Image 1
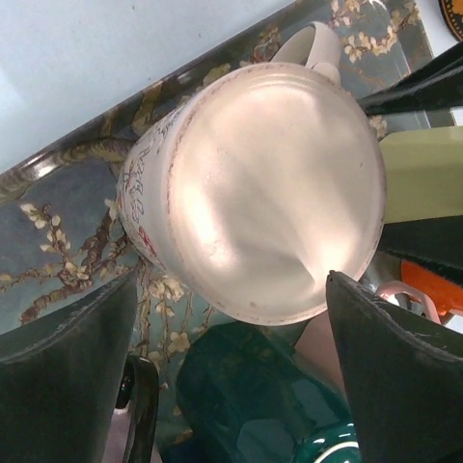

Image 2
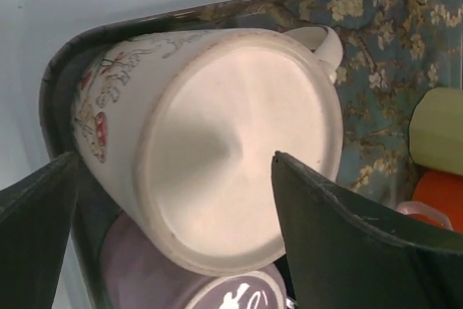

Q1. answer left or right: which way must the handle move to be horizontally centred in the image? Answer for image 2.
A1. left

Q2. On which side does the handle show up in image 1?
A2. right

